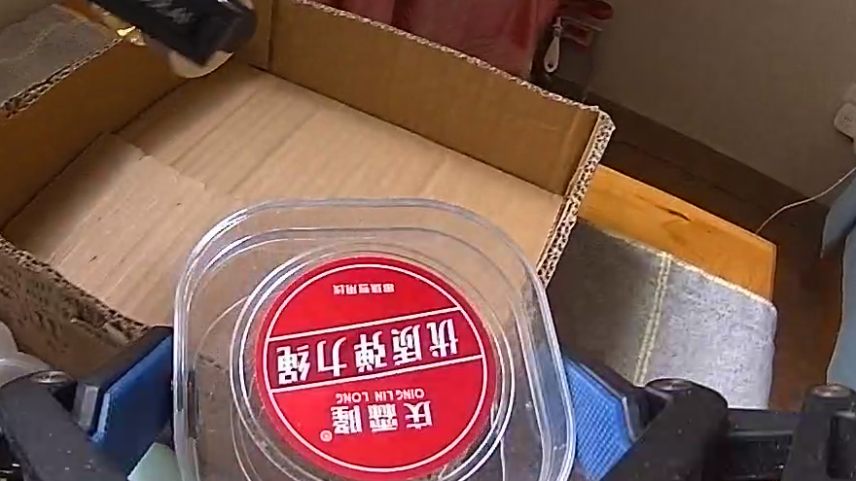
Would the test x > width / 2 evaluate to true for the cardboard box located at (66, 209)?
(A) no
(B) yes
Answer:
A
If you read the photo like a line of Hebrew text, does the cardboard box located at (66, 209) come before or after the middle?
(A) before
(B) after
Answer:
B
